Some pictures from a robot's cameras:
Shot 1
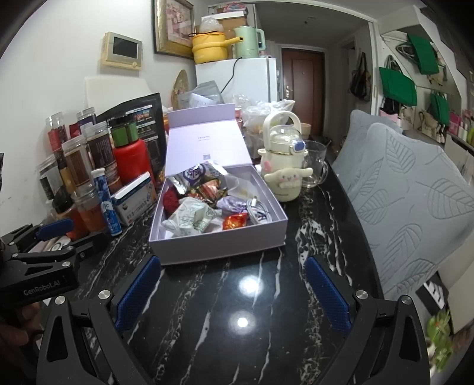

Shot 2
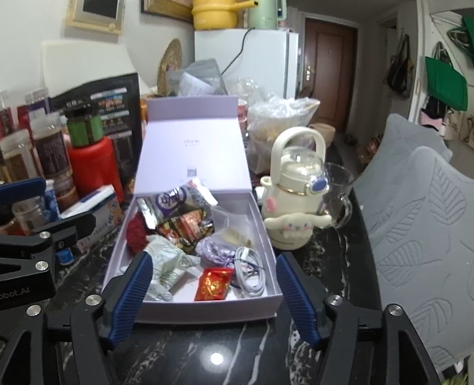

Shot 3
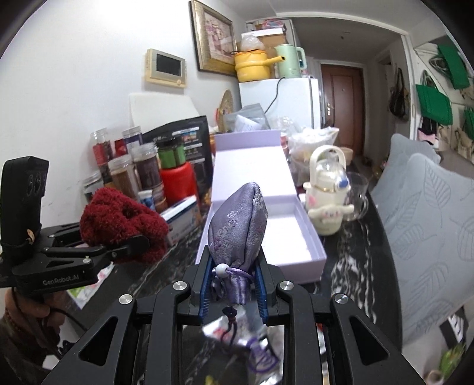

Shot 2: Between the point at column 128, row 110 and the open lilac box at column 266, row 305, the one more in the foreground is the open lilac box at column 266, row 305.
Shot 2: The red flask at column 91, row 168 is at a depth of 0.355 m.
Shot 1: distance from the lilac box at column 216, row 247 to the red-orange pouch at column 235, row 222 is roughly 0.062 m
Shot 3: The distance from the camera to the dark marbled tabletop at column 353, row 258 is 0.312 m.
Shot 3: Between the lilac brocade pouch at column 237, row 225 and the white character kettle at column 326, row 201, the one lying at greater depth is the white character kettle.
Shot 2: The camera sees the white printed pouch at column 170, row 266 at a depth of 0.276 m.
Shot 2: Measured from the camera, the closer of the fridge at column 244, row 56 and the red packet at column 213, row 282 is the red packet.
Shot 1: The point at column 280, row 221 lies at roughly 0.277 m from the camera.
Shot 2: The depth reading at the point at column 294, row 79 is 0.943 m.
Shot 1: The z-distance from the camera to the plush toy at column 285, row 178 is 0.346 m.
